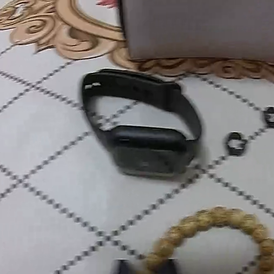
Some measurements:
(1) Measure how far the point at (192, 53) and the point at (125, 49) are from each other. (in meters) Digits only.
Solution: 0.046
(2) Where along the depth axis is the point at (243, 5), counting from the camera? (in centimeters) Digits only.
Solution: 12.1
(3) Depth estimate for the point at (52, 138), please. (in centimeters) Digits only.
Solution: 14.8
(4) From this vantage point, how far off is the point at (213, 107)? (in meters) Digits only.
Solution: 0.152
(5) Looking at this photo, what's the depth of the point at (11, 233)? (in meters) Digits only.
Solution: 0.126
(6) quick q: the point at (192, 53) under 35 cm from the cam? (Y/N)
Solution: Y
